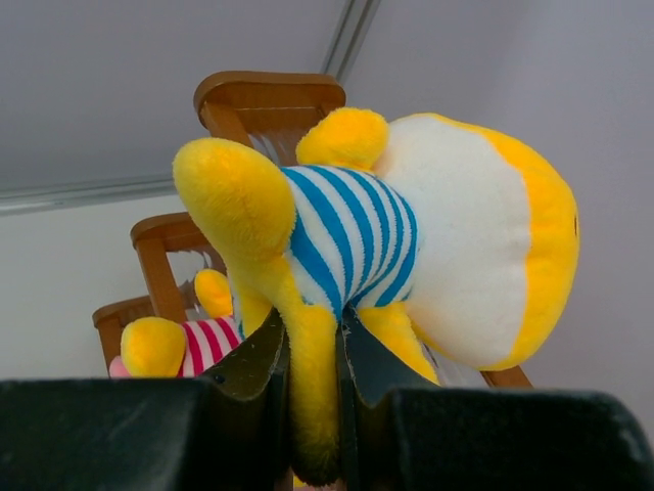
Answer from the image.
Give me the depth of point 497,30. Round it. Say it as you would aloud. Thirty-nine centimetres.
Range to the blue-striped white shirt at 347,236? Round it. Say it as you would aloud. Eleven centimetres.
What's the depth to point 316,445? Round it. Say it as you would aloud. Nine centimetres.
Give the depth of point 132,256 relative to the camera. Round it. Say it as you would aloud. Forty-eight centimetres.
What is the distance between point 501,425 and point 132,256, measured point to point? Round it. Say it as you would aloud. Fifty-two centimetres.
Give me the depth of point 458,319. Round it. Say it as you would aloud. Fifteen centimetres.
